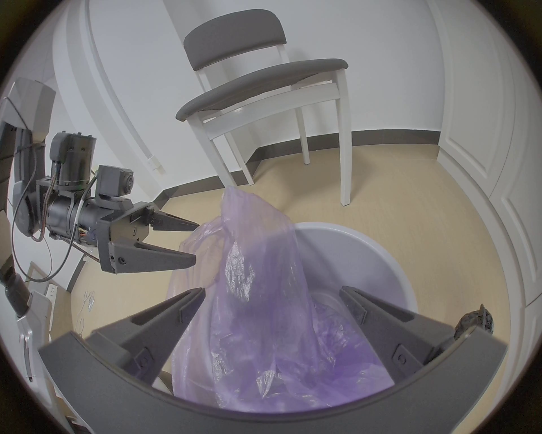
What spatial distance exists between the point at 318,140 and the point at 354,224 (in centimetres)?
61.1

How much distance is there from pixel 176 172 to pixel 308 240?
39.86 inches

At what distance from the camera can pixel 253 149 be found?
0.861 metres

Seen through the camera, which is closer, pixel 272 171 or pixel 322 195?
pixel 322 195

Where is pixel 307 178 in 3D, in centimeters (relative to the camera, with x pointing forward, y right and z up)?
(67.2, 17.6, 18.3)

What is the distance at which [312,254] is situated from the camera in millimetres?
220

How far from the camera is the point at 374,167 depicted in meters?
0.585

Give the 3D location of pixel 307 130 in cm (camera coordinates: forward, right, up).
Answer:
(77.2, 21.7, 51.1)

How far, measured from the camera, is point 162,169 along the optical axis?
865 mm

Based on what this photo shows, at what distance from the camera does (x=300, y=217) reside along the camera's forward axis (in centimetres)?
52.6

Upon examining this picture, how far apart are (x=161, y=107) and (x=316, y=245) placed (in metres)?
0.939

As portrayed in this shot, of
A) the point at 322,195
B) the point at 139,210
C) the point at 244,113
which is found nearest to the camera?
the point at 139,210

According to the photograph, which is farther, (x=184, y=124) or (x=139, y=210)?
(x=184, y=124)

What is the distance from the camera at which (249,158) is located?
82.3cm

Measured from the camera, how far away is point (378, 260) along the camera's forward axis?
0.136m

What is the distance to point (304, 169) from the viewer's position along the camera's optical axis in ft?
2.412

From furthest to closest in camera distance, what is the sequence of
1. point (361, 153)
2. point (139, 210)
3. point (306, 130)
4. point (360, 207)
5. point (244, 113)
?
point (306, 130)
point (361, 153)
point (360, 207)
point (244, 113)
point (139, 210)

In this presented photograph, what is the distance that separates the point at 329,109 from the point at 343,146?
0.512 metres

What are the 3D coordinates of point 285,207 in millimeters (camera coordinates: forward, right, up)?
(587, 58, 38)

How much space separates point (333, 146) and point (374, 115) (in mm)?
303

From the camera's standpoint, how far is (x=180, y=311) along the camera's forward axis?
0.197ft

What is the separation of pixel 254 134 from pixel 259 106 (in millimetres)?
672
